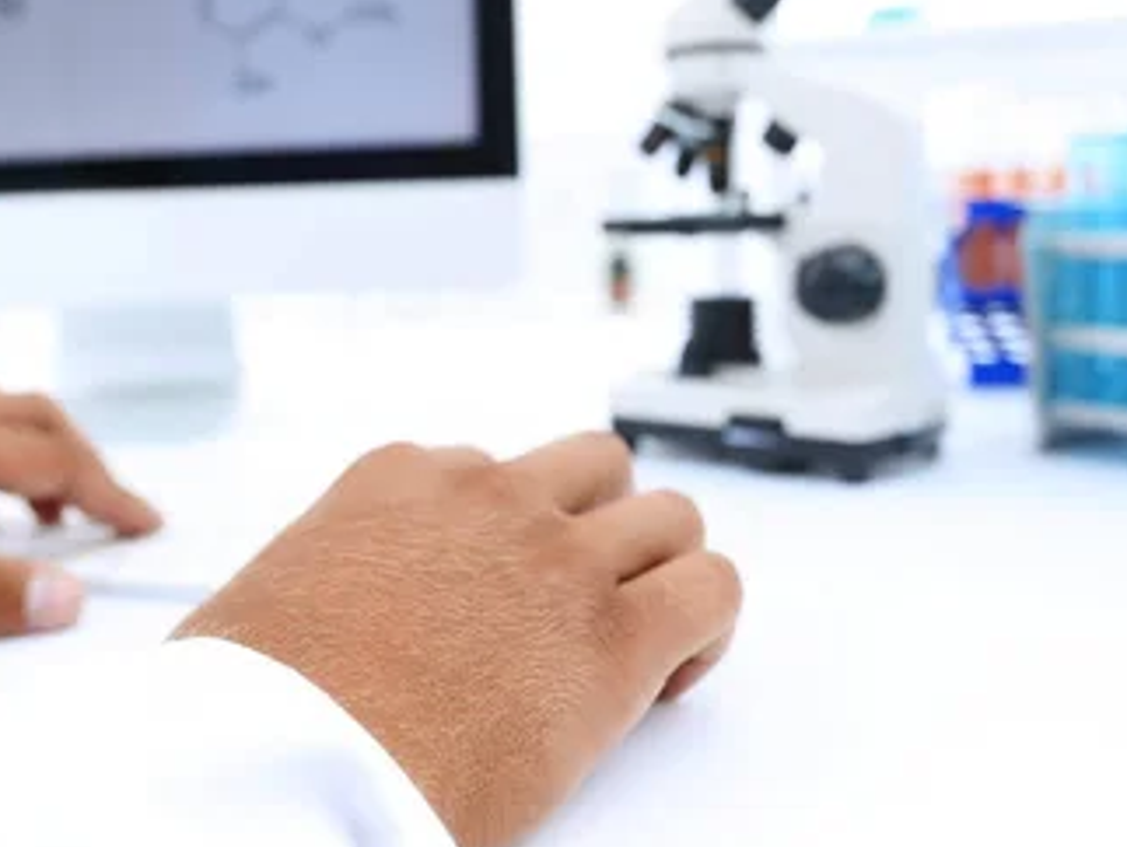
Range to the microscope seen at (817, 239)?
76.0 cm
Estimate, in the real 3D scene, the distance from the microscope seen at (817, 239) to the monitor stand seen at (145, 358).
53.1 cm
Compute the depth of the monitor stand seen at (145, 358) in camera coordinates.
105.2 cm
